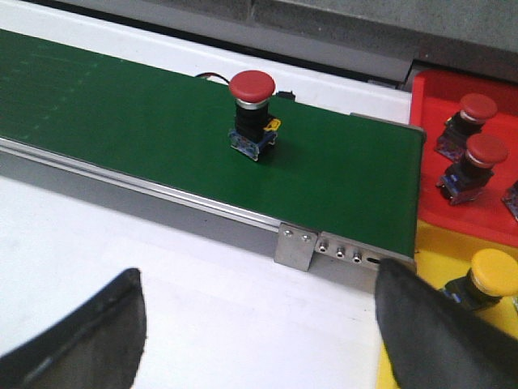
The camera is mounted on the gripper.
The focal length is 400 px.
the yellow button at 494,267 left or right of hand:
right
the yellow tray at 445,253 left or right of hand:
right
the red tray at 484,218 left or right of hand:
right
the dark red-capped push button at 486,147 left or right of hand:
right
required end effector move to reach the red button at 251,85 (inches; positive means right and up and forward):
0, 1, 9
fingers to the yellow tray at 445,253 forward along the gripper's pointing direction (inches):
10
